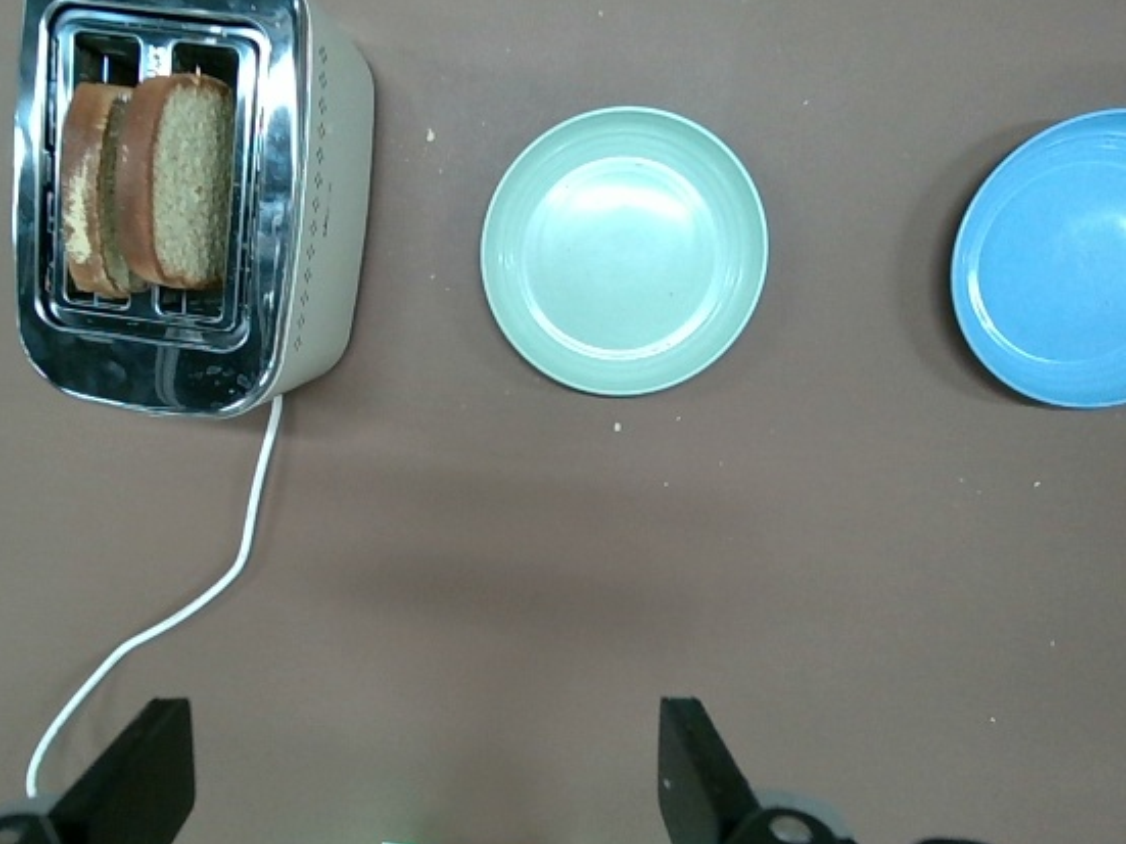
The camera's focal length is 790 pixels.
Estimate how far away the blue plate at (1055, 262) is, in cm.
53.5
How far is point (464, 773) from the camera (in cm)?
66.3
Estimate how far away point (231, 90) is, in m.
0.41
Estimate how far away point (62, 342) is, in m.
0.43
